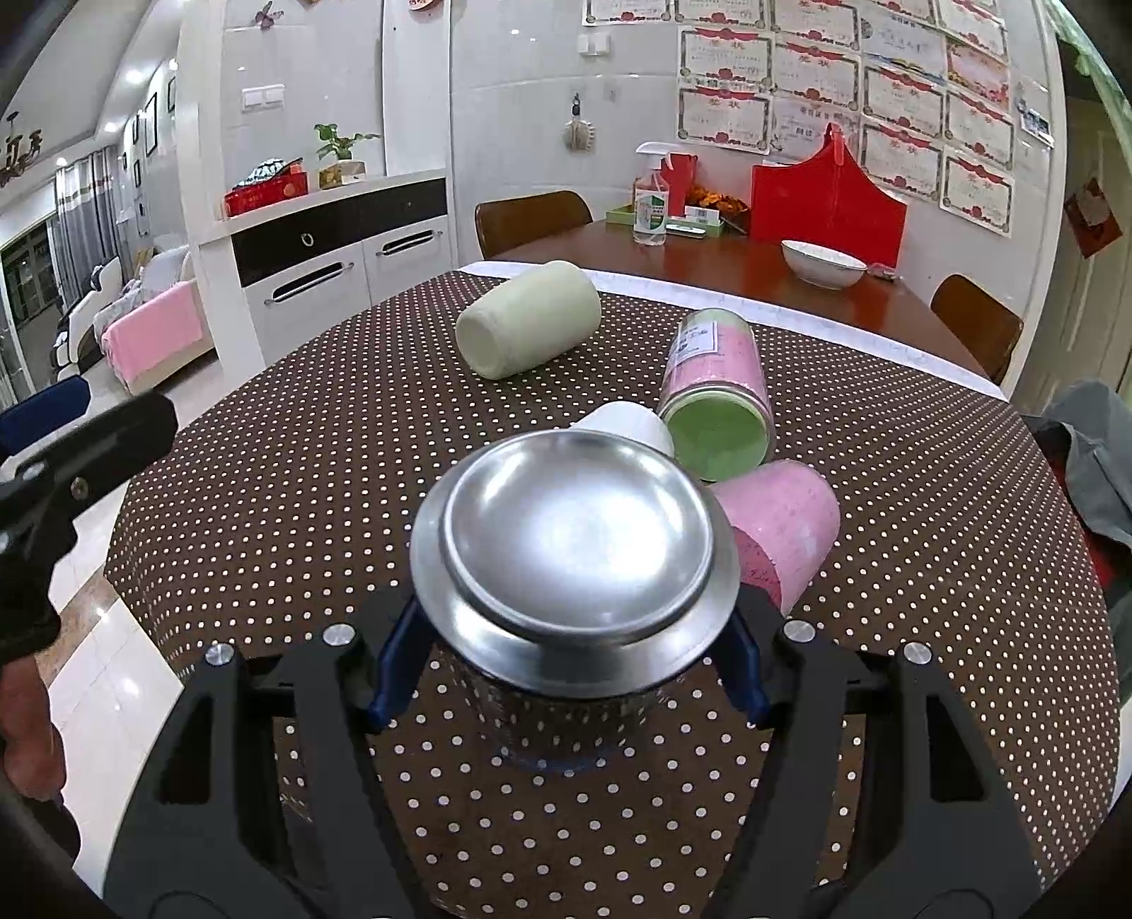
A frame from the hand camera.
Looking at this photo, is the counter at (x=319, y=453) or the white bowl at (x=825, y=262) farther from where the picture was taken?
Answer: The white bowl, by depth.
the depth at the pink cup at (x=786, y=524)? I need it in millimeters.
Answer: The camera is 147 mm from the pink cup at (x=786, y=524).
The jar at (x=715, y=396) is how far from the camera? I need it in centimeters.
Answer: That's 21.0 cm.
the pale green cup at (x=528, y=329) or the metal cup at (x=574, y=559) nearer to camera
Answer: I'd say the metal cup.
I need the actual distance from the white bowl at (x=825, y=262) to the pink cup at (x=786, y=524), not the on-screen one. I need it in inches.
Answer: My estimate is 25.4 in.
